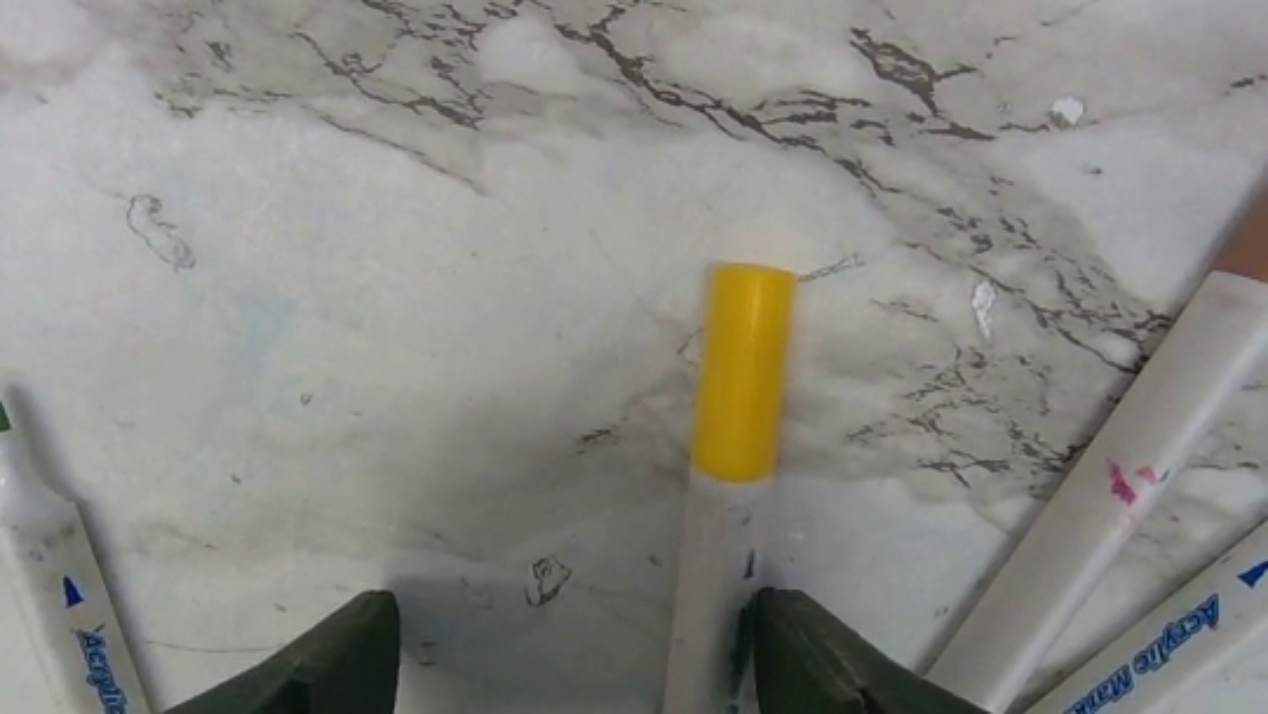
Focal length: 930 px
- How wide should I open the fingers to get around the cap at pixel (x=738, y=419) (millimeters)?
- Approximately 12 millimeters
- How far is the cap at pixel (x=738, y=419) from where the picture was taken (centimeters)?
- Approximately 13.6 centimeters
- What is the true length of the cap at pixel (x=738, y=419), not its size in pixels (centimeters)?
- Approximately 3.1 centimeters
